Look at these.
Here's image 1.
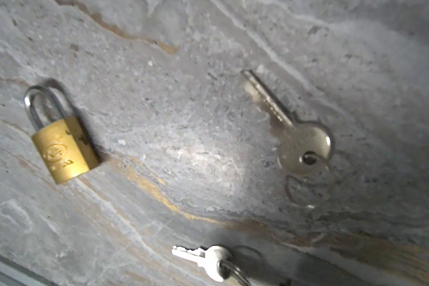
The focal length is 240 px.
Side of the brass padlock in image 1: left.
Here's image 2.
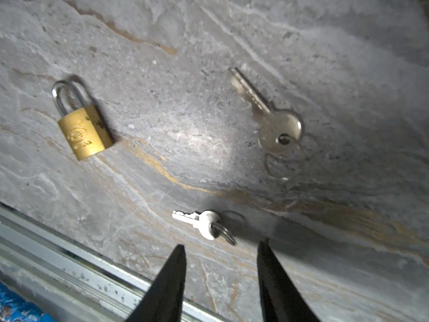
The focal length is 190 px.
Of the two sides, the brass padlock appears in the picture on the left.
